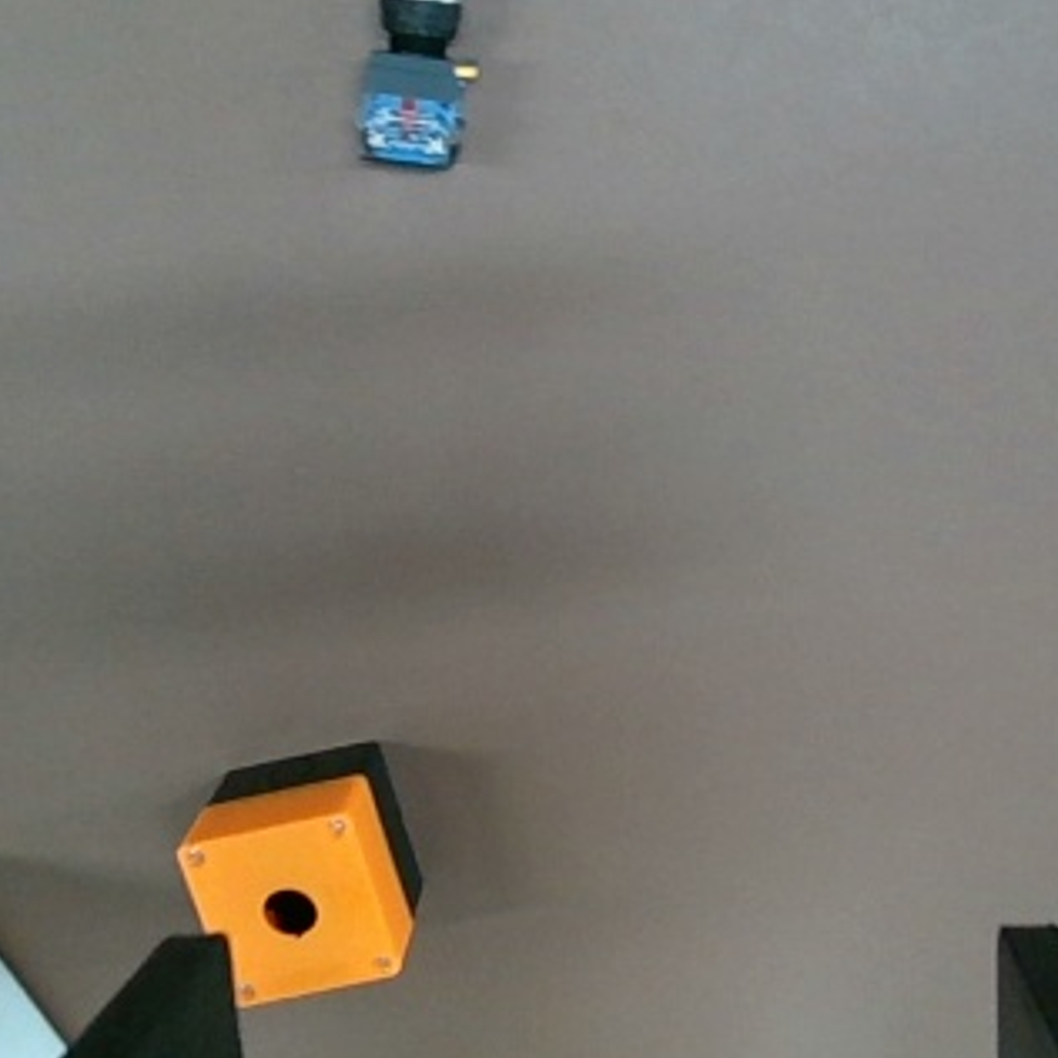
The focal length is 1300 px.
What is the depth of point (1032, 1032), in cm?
13.3
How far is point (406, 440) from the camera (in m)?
0.54
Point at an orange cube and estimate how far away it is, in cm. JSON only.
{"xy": [299, 875], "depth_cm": 51.7}
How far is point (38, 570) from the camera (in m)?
0.55
